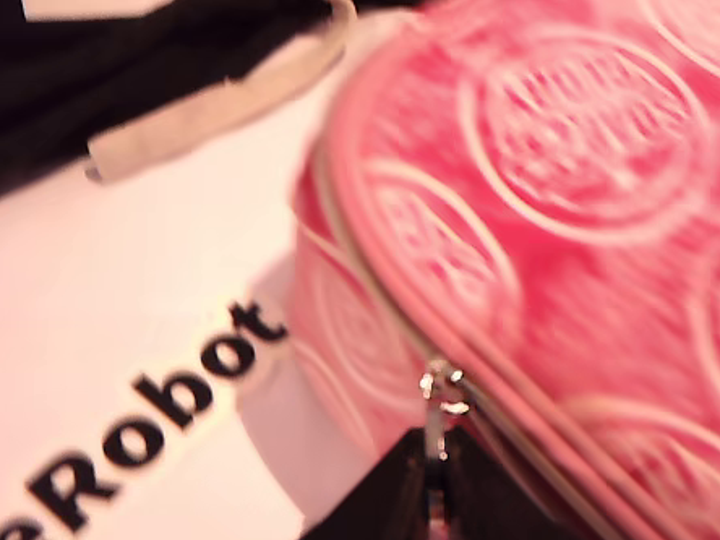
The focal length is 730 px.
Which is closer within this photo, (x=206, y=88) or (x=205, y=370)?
(x=205, y=370)

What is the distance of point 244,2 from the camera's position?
0.938 ft

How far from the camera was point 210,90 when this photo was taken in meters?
0.276

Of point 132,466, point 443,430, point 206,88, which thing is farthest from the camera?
point 206,88

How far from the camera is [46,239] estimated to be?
24.1 cm

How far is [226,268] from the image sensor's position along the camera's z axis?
9.49 inches

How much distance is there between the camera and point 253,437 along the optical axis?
21.1 cm

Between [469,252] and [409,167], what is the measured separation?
0.022 meters

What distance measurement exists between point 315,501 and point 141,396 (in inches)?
2.30

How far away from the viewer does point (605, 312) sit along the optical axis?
134 mm

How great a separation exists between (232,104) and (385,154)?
14.1 cm

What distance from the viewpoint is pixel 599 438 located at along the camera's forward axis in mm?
121

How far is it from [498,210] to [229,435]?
109mm

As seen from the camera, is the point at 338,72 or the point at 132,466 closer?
the point at 132,466

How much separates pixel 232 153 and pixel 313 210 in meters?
0.129

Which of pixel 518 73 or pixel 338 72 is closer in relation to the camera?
pixel 518 73

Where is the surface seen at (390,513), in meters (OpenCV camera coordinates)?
(0.004, 0.032, 0.097)

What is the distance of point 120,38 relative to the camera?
26.5 cm

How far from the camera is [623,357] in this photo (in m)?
0.130

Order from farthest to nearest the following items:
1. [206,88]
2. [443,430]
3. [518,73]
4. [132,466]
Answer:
[206,88], [132,466], [518,73], [443,430]

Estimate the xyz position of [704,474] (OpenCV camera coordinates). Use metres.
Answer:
(0.058, 0.034, 0.119)

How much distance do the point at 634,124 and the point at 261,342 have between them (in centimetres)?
12.5

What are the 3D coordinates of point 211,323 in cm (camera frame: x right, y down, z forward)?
(-4.6, 1.7, 22.9)
